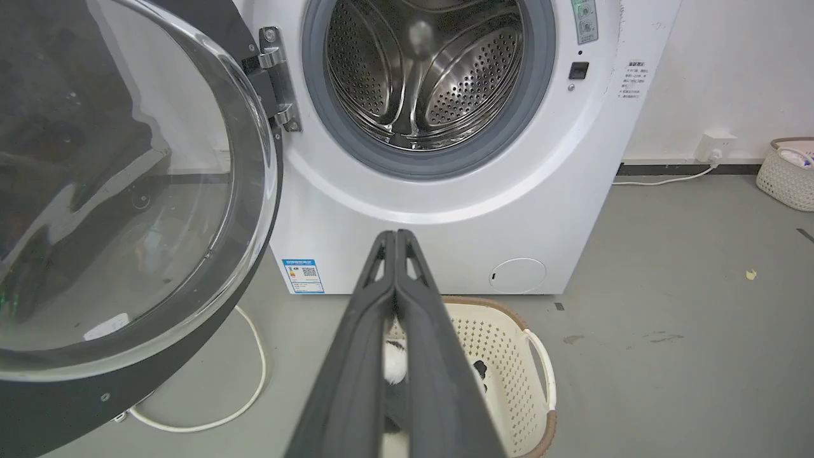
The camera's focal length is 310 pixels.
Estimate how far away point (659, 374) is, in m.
0.553
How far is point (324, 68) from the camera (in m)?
0.429
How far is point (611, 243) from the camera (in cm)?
82.9
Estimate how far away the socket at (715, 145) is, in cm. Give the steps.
Physical span ~ 10.4 cm
Edges: (708, 162), (722, 131)
Apparent span = sqrt((722 - 708)**2 + (162 - 131)**2) = 34 px
Depth = focal length * physical span / apparent span = 310 * 10.4 / 34 = 94.8 cm
